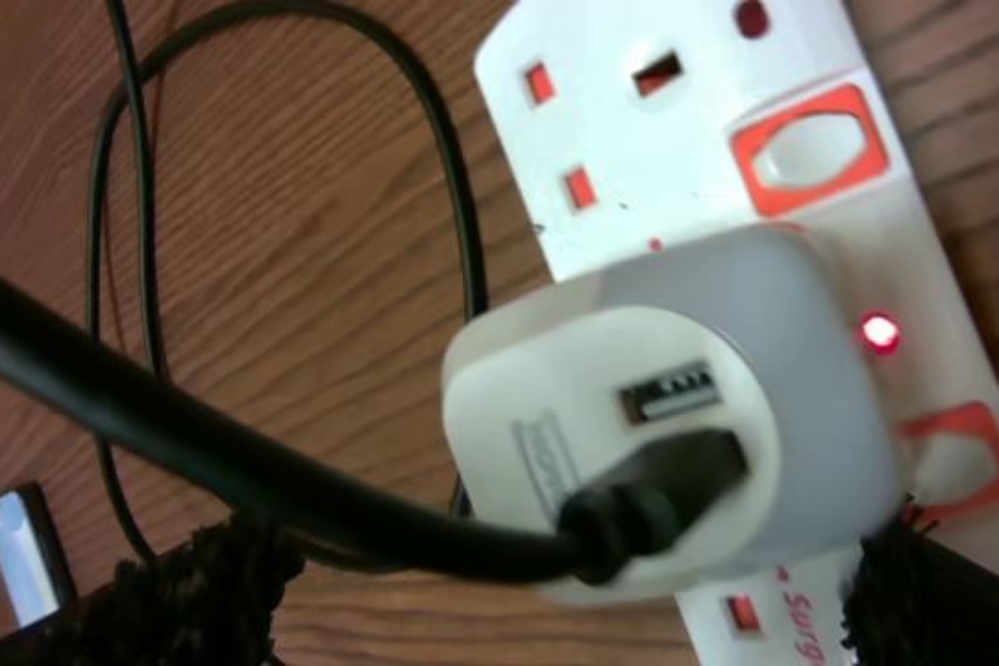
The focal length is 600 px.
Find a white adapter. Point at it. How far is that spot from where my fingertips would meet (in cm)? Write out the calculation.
Where the fingertips would meet: pixel (574, 550), depth ≈ 9.5 cm
White adapter: pixel (689, 341), depth ≈ 7.4 cm
Ahead = object depth - fingertip depth = 7.4 - 9.5 = -2.1 cm
Right of the fingertips ≈ 1.4 cm
Down from the fingertips ≈ -3.3 cm
Straight-line distance = √(ahead² + right² + down²) = √((-2.1)² + 1.4² + (-3.3)²) = 4.2 cm
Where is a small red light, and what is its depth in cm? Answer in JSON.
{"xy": [879, 326], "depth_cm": 9.5}
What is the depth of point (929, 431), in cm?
9.5
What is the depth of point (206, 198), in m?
0.217
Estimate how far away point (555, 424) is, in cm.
8.6
